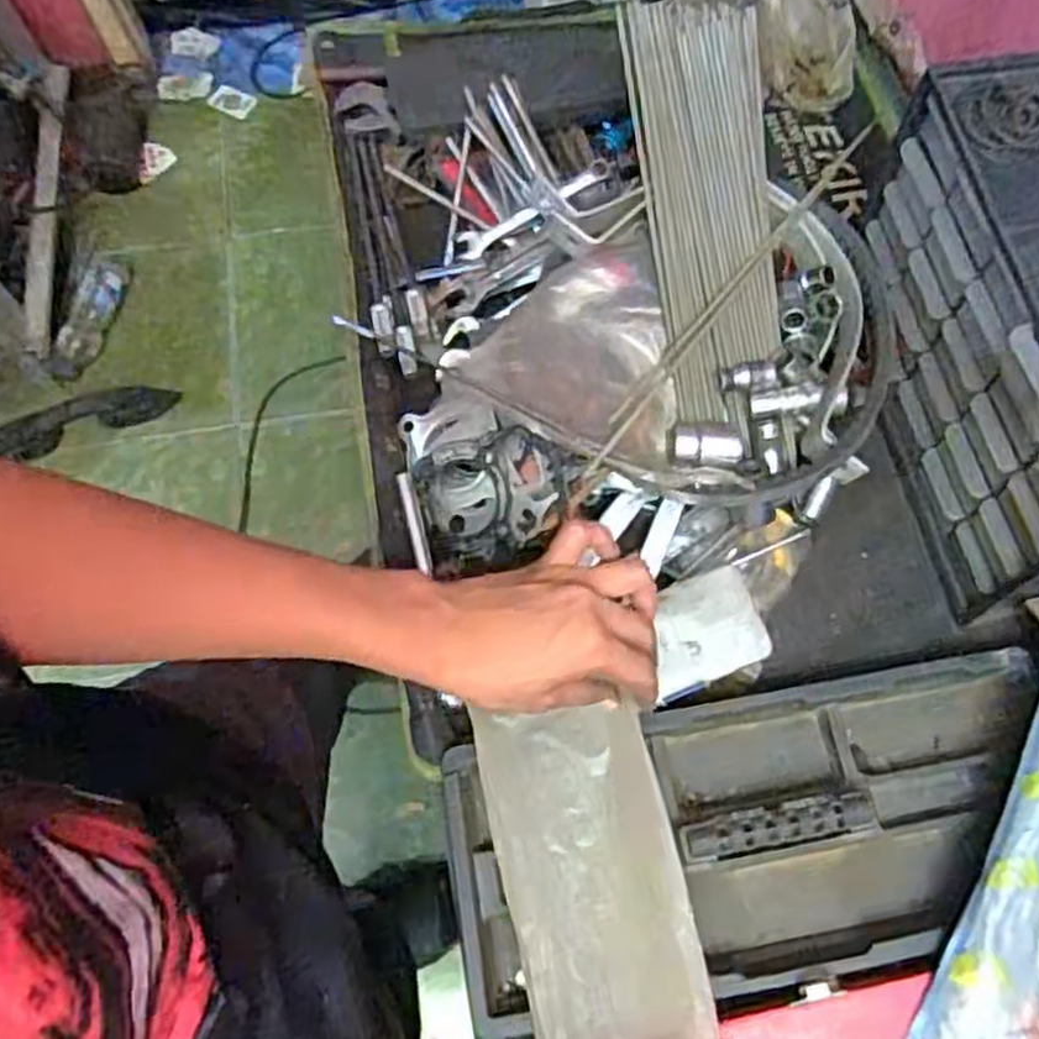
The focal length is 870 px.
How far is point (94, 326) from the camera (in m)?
1.50
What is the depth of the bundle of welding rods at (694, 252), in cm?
62.6
